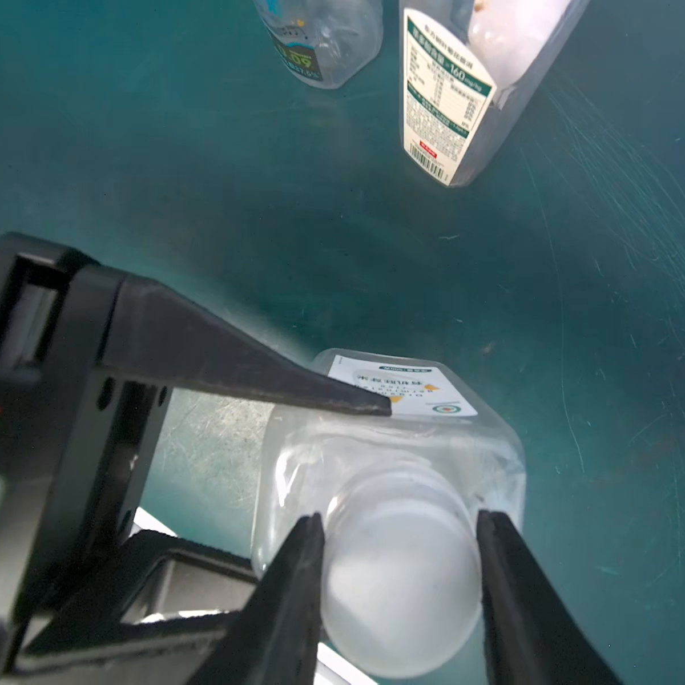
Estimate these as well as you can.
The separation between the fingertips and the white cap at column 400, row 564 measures 1.3 centimetres.
